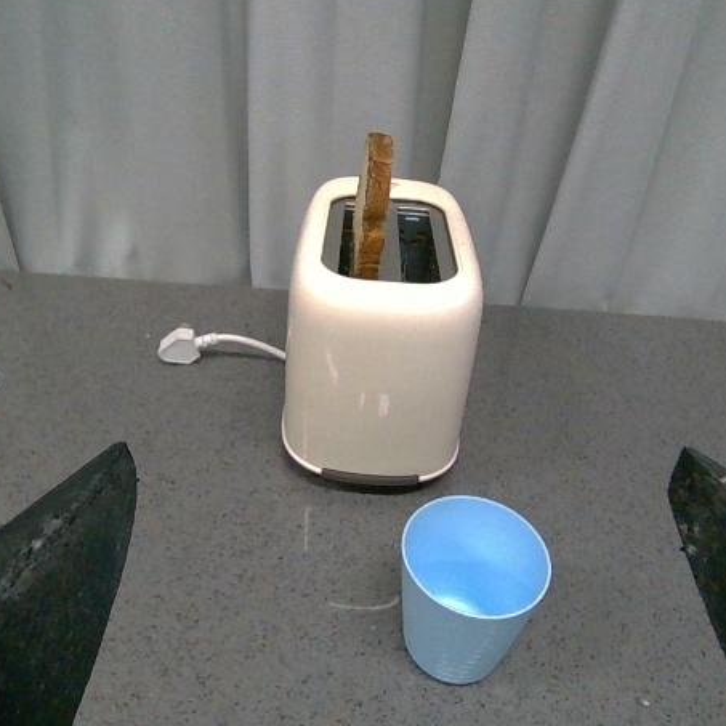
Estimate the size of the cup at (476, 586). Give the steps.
Physical size ≈ 9.8 cm
Opposite edges: (476, 497), (476, 680)
Size in the image = 680 − 497 = 183 px
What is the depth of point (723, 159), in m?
0.626
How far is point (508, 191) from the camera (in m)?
0.663
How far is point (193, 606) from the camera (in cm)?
39.4
